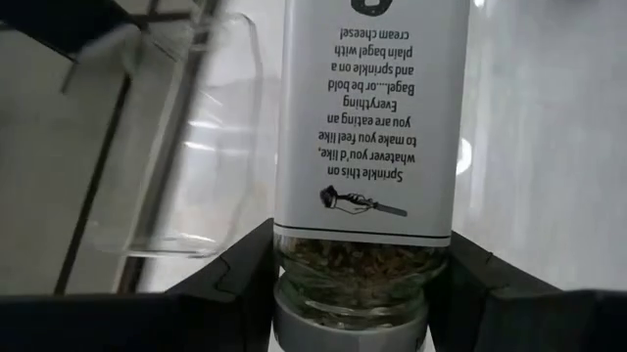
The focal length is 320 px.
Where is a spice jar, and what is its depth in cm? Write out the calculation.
Position in the image: (363, 127)
Opposite edges: (276, 170), (455, 180)
Span in pixels = sqrt((455 - 276)**2 + (180 - 170)**2) = 179 px
Real span ~ 3.9 cm
Depth = focal length * real span / span in pixels = 320 * 3.9 / 179 = 7.0 cm
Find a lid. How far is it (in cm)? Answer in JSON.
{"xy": [351, 335], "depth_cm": 6.8}
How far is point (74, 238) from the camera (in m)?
1.679
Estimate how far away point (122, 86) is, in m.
1.867
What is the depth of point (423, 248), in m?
0.069
